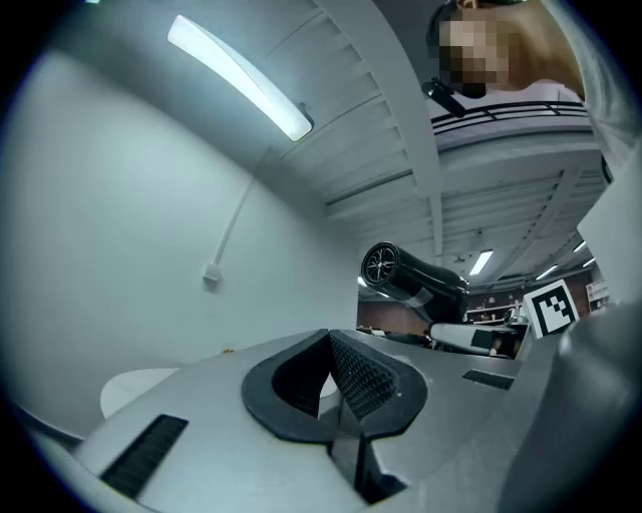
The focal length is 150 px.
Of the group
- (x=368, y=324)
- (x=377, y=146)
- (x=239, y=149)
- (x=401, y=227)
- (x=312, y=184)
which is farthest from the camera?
(x=368, y=324)

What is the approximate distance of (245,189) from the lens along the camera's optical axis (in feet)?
3.436

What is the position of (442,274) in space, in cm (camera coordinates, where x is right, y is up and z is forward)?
(14.1, -2.0, 15.3)

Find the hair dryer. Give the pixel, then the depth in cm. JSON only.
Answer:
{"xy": [412, 276], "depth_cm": 13.2}

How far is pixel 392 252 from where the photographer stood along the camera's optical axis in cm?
13.5

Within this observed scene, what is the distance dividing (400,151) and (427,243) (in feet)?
6.052

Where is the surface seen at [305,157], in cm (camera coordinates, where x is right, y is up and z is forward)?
(-17.8, 97.9, 133.2)

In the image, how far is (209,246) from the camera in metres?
0.814

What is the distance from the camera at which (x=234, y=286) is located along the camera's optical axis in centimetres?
91.0

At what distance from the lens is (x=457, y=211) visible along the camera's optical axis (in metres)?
1.642

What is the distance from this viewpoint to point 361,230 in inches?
93.10

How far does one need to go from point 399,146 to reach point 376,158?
23.9cm

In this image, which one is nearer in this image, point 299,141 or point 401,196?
point 299,141

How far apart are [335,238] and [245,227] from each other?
3.876 ft

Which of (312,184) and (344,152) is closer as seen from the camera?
(344,152)

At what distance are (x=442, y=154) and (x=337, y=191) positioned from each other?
1.172 m

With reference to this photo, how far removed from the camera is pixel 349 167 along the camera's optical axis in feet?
4.547

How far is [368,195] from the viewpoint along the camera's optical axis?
159.9 centimetres
